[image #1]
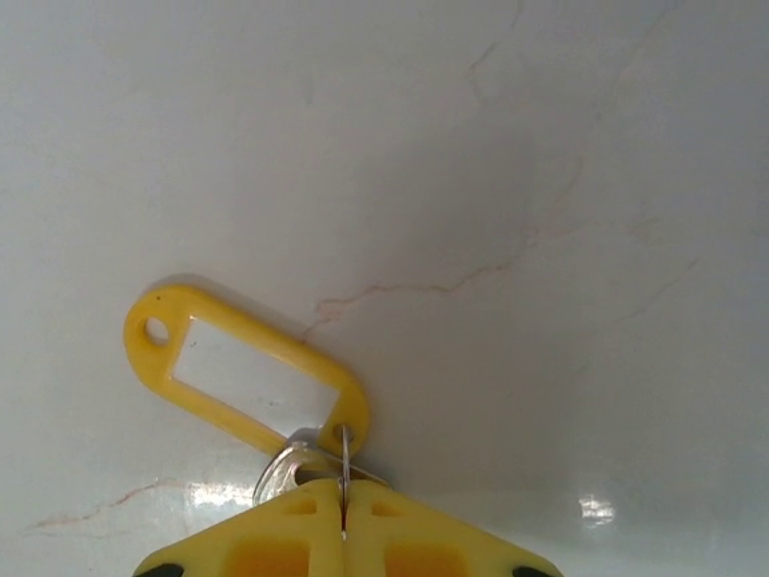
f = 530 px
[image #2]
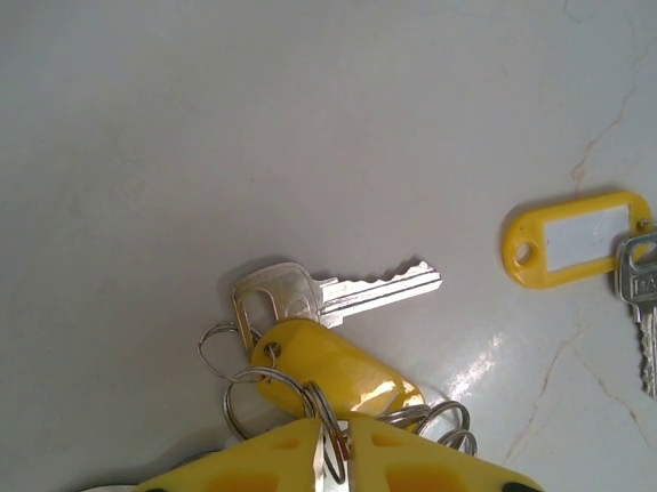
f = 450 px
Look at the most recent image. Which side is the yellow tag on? Right
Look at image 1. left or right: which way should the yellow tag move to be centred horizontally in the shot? Right
